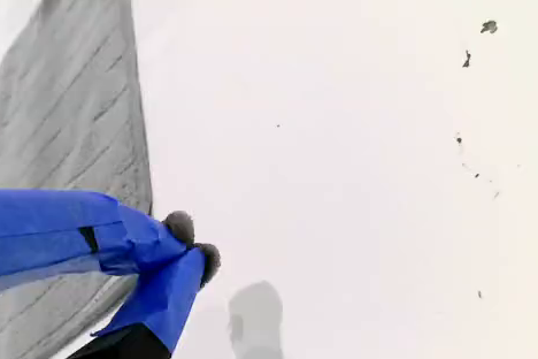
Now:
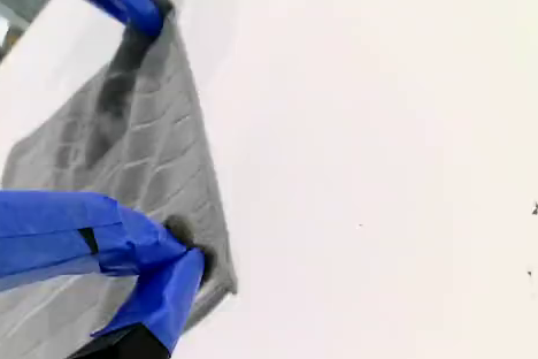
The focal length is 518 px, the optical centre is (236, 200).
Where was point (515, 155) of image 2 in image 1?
[442, 3]
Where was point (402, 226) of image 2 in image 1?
[321, 115]
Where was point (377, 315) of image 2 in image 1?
[294, 223]
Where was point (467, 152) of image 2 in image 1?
[389, 13]
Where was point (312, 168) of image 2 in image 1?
[229, 72]
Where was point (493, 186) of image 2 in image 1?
[418, 45]
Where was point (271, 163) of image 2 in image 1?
[190, 77]
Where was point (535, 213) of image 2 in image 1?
[466, 65]
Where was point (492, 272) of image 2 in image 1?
[417, 146]
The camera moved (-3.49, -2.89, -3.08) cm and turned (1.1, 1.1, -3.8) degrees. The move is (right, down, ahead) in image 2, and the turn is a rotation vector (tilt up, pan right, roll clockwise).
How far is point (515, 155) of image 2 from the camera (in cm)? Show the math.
Same point in image 1: (442, 3)
Lens distortion: small
With the camera's turn undone = (442, 3) rotated by (-1.1, -1.1, 3.8) degrees = (441, 29)
Parallax in y = 29 - 155 = -126 px
Pixels from centre = 29 - 200 = -171 px
Depth = (focal length * move down - pixels from centre * move ahead) / parallax = (518 * (-2.89) - (-171) * (-3.08)) / (-126) = (-1497.02 - 526.68) / (-126) = -2023.7 / (-126) = 16.1 cm
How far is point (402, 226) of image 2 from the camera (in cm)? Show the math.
Same point in image 1: (321, 115)
Lens distortion: small
With the camera's turn undone = (321, 115) rotated by (-1.1, -1.1, 3.8) degrees = (316, 131)
Parallax in y = 131 - 226 = -95 px
Pixels from centre = 131 - 200 = -69 px
Depth = (focal length * move down - pixels from centre * move ahead) / parallax = (518 * (-2.89) - (-69) * (-3.08)) / (-95) = (-1497.02 - 212.52) / (-95) = -1709.54 / (-95) = 18.0 cm
